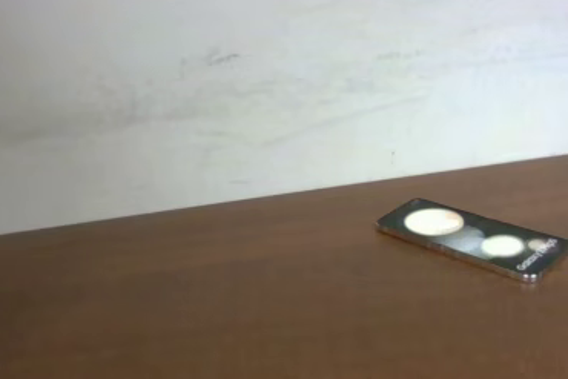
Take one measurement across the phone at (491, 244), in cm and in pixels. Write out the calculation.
Actual size ≈ 16.5 cm
Opposite edges: (385, 215), (556, 263)
Size in pixels = √((556 − 385)² + (263 − 215)²) = 178 px
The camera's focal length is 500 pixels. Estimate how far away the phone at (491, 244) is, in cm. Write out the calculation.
Distance = focal length × actual size / size in pixels = 500 × 16.5 / 178 = 46.3 cm
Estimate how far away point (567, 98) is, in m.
0.567
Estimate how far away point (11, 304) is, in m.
0.494
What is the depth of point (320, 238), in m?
0.513
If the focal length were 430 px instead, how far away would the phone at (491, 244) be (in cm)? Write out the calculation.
Distance = focal length × actual size / size in pixels = 430 × 16.5 / 178 = 39.9 cm
